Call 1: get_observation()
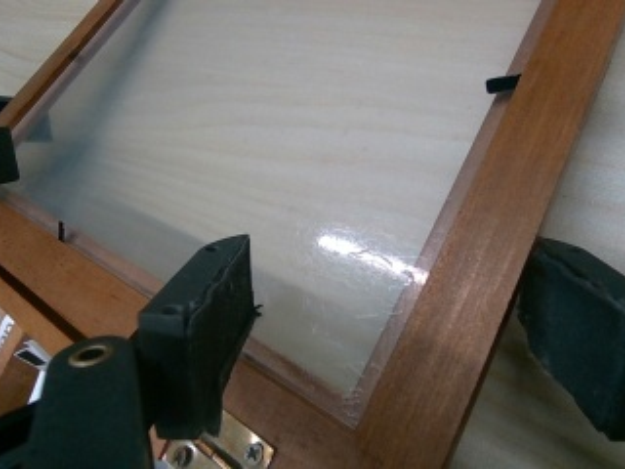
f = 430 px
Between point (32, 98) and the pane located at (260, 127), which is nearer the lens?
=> the pane located at (260, 127)
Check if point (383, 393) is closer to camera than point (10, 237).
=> yes
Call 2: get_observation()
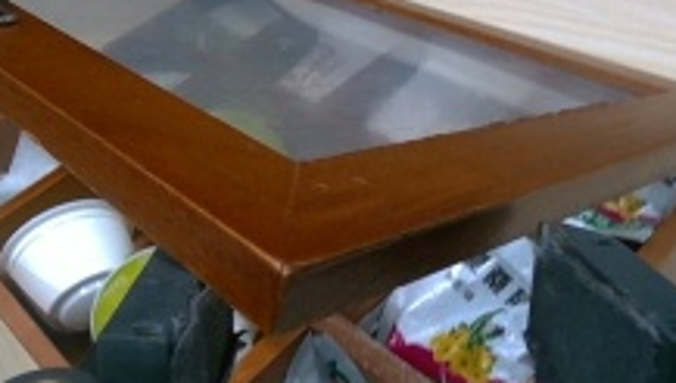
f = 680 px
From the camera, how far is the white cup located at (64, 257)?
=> 23.5 cm
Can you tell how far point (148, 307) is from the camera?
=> 7.4 cm
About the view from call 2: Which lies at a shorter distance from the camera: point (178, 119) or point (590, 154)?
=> point (178, 119)
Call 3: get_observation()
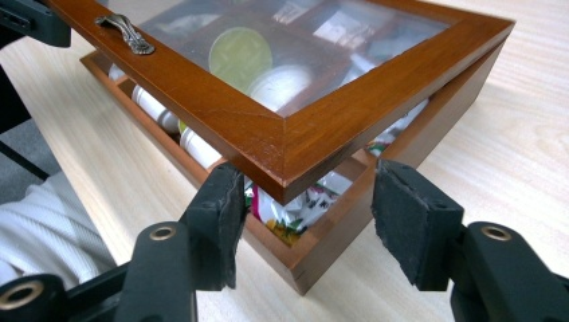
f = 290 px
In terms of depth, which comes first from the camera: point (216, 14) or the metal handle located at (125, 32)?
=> the metal handle located at (125, 32)
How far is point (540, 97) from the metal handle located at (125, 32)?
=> 28.3 cm
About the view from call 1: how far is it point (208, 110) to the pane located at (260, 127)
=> 3.8 cm
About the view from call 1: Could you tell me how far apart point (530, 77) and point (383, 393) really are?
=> 8.4 cm
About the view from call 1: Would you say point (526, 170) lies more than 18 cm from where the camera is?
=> no
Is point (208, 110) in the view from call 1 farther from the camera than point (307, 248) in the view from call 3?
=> yes
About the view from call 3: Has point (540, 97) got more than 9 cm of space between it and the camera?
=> yes
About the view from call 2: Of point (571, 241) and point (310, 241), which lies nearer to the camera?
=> point (310, 241)
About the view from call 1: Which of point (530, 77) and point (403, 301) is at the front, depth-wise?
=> point (530, 77)
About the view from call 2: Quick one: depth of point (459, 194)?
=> 8.8 cm
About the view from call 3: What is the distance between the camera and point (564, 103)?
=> 20.7 cm
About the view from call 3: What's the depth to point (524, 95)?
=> 21.6 cm
